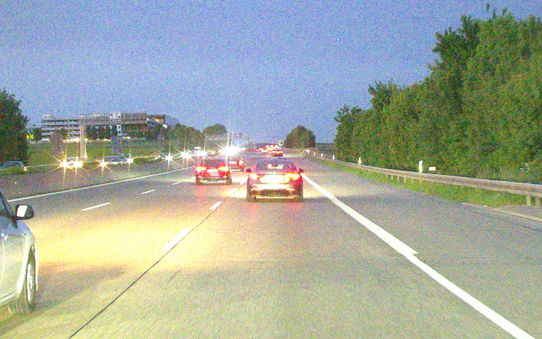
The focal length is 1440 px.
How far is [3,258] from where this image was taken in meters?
12.0

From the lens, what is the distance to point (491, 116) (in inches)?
2583

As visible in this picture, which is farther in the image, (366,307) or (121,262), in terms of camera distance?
(121,262)

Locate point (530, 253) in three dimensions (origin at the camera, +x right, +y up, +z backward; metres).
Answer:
(4.02, -1.29, -22.13)

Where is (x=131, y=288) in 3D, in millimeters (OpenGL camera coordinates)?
(-1584, -1345, -16313)

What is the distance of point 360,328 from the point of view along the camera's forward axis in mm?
12626

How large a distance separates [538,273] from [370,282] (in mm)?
2577

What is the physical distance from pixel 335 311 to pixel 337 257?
7241 millimetres

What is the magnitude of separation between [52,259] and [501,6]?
6031 cm

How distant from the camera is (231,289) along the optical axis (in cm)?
1642

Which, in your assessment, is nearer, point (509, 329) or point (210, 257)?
point (509, 329)

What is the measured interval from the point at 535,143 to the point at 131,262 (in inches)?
1491

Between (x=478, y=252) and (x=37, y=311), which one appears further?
(x=478, y=252)

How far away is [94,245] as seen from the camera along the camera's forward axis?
956 inches

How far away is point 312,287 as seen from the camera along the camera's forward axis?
1659 centimetres

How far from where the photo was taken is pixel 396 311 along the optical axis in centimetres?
1402

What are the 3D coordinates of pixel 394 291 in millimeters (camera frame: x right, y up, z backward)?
(1363, -1347, -15899)

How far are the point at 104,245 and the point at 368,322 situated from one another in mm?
11798

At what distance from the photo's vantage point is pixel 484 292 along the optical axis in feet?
52.1

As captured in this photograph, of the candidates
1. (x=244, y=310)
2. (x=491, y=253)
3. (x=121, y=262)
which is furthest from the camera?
(x=491, y=253)

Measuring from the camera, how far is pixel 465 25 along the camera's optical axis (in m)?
77.9

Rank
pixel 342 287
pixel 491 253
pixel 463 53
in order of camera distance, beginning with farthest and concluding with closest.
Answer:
1. pixel 463 53
2. pixel 491 253
3. pixel 342 287

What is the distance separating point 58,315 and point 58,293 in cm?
195
